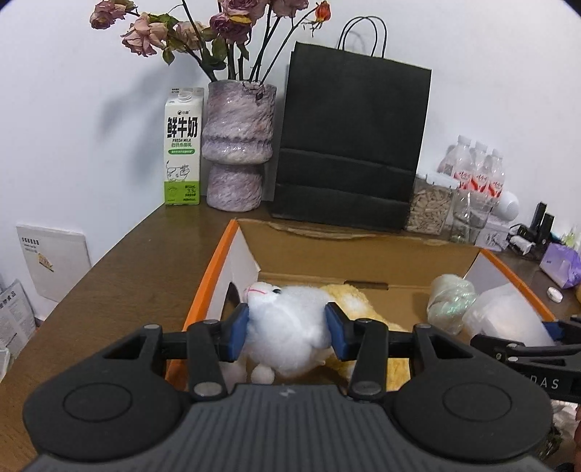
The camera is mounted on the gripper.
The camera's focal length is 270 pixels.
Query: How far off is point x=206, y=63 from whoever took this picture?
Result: About 369 millimeters from the camera.
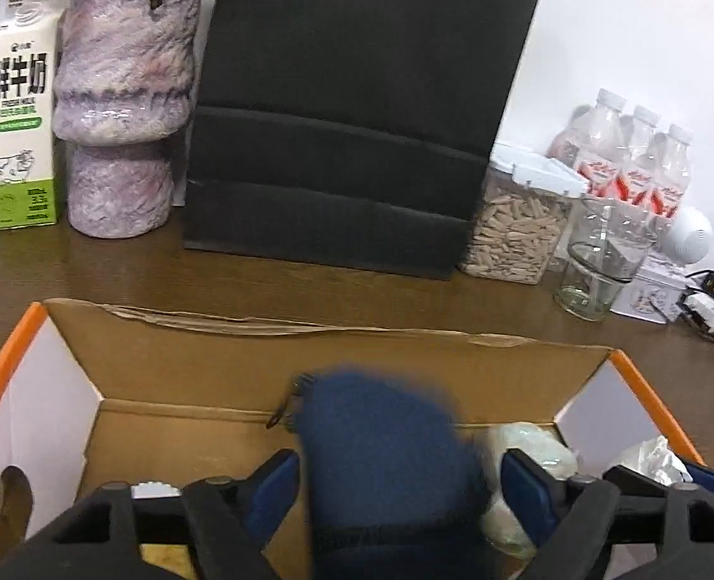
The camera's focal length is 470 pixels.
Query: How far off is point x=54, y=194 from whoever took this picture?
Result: About 394 millimeters from the camera.
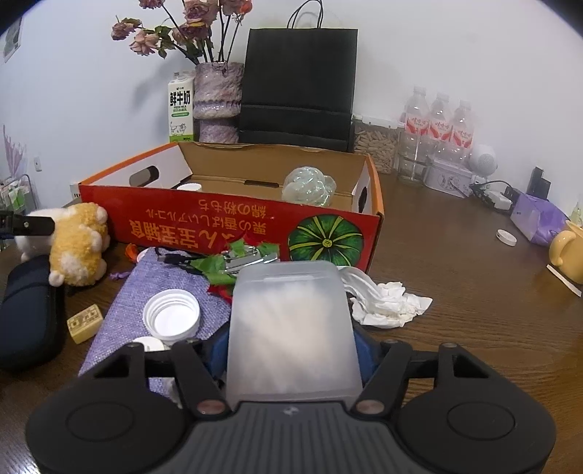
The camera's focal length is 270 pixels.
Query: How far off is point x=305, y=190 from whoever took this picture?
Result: About 326 millimeters from the camera.
